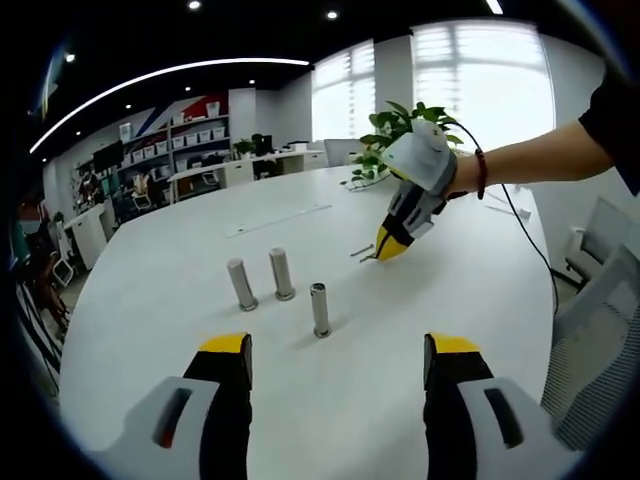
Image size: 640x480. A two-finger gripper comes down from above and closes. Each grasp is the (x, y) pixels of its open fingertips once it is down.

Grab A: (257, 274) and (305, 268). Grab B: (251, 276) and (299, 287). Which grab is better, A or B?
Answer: A

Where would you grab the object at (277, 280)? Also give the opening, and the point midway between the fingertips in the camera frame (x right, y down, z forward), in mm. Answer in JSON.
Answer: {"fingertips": [[264, 277], [297, 271]], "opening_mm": 41, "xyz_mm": [-62, 37, 247]}

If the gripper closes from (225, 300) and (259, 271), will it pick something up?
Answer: Yes

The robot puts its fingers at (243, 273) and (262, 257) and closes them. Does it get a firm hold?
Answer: No

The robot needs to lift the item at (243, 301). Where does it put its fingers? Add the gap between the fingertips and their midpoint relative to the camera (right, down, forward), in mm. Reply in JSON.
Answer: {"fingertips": [[225, 289], [257, 279]], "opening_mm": 42, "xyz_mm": [-107, 48, 228]}

